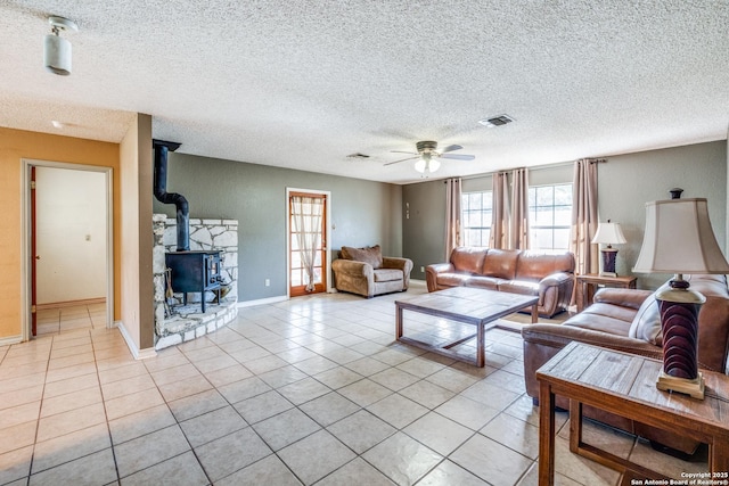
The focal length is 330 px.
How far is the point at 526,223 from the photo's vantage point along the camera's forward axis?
595 cm

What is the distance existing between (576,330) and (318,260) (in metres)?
5.14

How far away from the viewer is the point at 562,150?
4.79 m

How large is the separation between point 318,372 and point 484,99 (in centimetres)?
283

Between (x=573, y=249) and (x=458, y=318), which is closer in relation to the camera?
(x=458, y=318)

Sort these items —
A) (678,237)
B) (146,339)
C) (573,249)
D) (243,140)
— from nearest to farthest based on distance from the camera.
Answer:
(678,237)
(146,339)
(243,140)
(573,249)

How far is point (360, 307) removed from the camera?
5.43 m

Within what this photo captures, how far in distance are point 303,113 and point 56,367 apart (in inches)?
131

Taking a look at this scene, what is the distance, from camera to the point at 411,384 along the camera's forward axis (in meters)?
2.73

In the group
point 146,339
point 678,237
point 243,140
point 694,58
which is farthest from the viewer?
point 243,140

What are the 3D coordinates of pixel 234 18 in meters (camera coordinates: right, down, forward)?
(-0.71, -1.23, 1.82)

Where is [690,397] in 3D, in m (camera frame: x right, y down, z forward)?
(1.30, 0.62, 1.33)

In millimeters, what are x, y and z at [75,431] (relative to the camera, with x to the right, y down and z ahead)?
(-1824, 1194, 2104)

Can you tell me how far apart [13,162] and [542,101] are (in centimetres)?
554

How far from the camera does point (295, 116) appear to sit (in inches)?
133

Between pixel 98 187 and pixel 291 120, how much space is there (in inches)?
171

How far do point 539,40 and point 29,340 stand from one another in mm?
5696

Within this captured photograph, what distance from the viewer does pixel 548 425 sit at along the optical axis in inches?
60.0

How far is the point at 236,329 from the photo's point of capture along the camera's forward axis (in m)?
4.27

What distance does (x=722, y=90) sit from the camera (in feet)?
8.93

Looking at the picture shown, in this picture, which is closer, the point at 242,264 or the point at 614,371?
the point at 614,371

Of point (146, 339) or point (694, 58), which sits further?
point (146, 339)

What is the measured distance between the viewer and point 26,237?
3.74 metres
